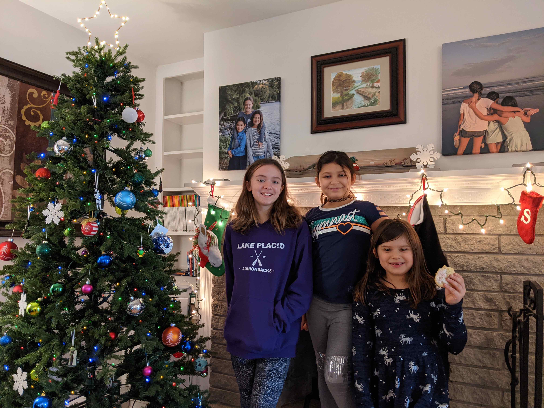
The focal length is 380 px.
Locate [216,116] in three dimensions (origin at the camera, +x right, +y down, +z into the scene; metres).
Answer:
(-0.42, -0.66, 2.84)

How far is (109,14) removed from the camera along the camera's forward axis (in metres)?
2.65

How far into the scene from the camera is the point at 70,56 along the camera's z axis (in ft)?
9.48

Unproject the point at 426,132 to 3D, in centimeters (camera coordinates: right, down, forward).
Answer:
(91, -42, 221)

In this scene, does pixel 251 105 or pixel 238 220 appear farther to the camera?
pixel 251 105

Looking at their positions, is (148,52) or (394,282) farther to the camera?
(148,52)

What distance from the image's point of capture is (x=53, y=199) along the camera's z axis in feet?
5.18

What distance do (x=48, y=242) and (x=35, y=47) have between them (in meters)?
1.74

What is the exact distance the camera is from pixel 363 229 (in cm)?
166

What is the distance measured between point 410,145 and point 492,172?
479mm

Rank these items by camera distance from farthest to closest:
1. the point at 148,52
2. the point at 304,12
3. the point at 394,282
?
the point at 148,52, the point at 304,12, the point at 394,282

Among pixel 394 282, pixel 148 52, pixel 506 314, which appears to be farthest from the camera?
pixel 148 52

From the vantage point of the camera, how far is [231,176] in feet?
9.02

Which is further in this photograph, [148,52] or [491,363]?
[148,52]

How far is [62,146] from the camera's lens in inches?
60.6

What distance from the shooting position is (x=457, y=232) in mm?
2084

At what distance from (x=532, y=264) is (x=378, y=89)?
4.23 ft

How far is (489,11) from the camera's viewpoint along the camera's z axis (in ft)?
6.86

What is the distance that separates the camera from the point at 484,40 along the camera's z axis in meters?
2.08

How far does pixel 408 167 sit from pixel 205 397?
163 cm

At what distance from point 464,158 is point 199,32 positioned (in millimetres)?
2117

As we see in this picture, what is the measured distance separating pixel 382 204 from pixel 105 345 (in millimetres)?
1598

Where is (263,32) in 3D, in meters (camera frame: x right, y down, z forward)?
(-0.06, -1.24, 2.70)
